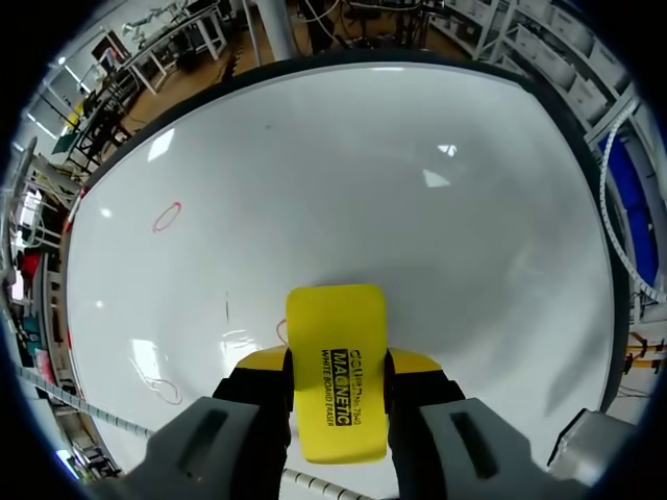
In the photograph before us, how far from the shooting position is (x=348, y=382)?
90 mm

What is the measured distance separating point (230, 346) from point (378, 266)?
0.372 ft

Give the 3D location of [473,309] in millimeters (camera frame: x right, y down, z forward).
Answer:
(89, 36, 123)

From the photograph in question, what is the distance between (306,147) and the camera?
15.6 centimetres

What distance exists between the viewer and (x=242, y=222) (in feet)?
0.480

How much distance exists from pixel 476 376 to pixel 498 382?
0.025 m

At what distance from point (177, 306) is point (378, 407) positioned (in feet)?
0.521

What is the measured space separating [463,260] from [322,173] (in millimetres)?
115

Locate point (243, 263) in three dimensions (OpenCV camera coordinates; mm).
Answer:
(-65, 5, 140)

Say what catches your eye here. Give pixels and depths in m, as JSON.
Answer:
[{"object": "eraser", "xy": [336, 369], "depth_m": 0.091}]

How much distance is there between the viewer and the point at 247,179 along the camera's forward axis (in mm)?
154

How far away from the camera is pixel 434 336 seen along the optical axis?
4.80 inches

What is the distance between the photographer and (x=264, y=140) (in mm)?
161

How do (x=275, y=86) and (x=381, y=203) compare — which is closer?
(x=381, y=203)

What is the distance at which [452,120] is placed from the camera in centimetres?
15.5

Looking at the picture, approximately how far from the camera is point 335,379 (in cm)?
9.0

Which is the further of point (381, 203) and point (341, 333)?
point (381, 203)

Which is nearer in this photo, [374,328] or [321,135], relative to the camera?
[374,328]
